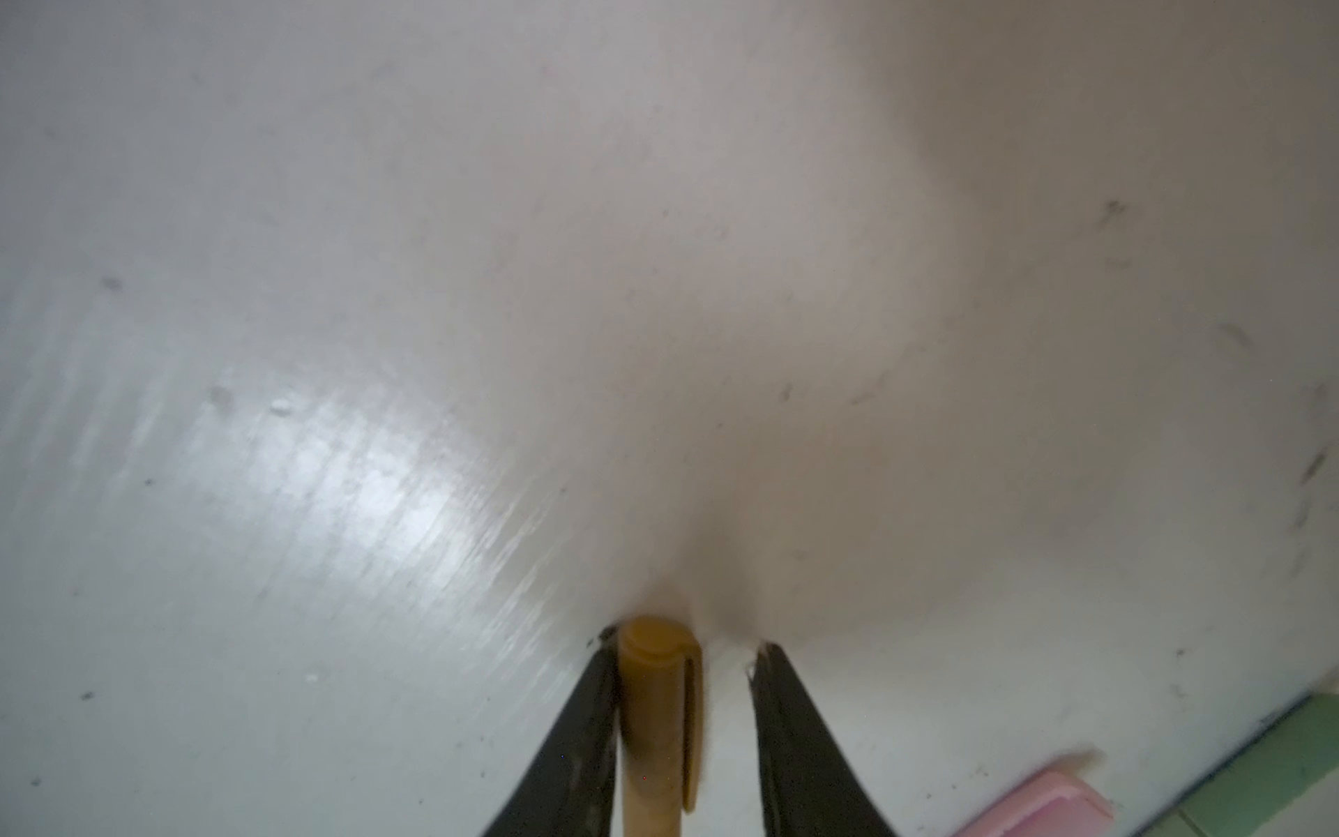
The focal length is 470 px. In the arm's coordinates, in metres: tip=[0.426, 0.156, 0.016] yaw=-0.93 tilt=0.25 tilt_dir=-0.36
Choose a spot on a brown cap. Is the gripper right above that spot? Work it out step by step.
Brown cap: at (652, 709)
Spot straight below the gripper: (681, 674)
Offset right in the image ≈ -0.007 m
Offset up in the image ≈ 0.001 m
Image right, in the arm's axes = (cos(yaw), sin(yaw)) = (cos(-0.93), sin(-0.93)) = (0.598, -0.802)
Image up, in the arm's axes = (-sin(yaw), cos(yaw)) = (0.802, 0.598)
Move = offset right * image right + offset up * image up = -0.007 * (0.598, -0.802) + 0.001 * (0.802, 0.598) = (-0.003, 0.006) m
New position = tip + move = (0.426, 0.156) + (-0.003, 0.006) = (0.423, 0.162) m
Length of the move = sqrt((-0.003)^2 + 0.006^2) = 0.007 m
Lined up (within 0.02 m)? 0.007 < 0.02, so yes
